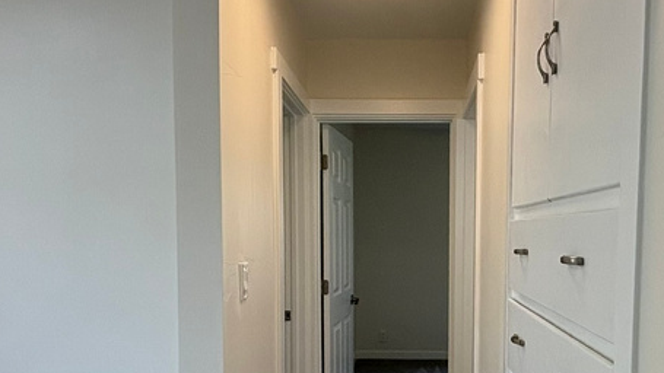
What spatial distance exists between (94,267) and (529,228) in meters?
1.73

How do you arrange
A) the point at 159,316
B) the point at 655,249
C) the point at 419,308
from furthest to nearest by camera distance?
the point at 419,308, the point at 159,316, the point at 655,249

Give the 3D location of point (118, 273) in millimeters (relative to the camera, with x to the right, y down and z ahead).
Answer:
(-807, 351, 2366)

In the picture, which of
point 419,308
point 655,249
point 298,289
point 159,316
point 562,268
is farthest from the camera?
point 419,308

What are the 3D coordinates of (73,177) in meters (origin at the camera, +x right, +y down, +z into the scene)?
(-0.97, -0.02, 2.41)

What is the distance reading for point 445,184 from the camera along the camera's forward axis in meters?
5.82

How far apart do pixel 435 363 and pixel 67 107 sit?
430cm

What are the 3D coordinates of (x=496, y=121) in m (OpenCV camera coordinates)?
(0.59, -0.22, 2.06)

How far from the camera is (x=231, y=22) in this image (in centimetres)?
186

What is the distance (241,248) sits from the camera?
1.93 metres

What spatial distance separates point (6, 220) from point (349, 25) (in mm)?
1744

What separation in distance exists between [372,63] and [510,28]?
145 cm

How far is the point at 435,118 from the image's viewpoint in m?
3.15

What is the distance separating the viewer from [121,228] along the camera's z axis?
7.80ft

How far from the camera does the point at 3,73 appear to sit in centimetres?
246

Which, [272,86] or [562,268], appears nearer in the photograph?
[562,268]

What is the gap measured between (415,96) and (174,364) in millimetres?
1800

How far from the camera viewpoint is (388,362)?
226 inches

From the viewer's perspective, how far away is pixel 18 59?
2468mm

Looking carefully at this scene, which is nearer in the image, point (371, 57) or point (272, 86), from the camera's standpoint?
point (272, 86)

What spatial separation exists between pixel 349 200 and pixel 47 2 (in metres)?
1.95

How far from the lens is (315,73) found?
3.26 meters

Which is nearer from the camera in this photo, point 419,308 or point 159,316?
point 159,316
